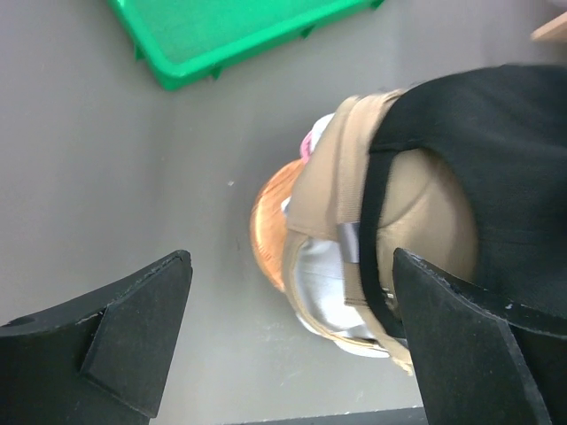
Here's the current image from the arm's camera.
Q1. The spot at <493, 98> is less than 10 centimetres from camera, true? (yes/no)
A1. No.

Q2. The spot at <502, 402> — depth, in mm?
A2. Roughly 72 millimetres.

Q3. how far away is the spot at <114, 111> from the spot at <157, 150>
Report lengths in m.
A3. Roughly 0.051 metres.

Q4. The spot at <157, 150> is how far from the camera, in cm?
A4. Roughly 32.4 centimetres.

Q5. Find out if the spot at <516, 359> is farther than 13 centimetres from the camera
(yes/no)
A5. No.

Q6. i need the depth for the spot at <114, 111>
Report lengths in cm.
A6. Roughly 31.4 centimetres.

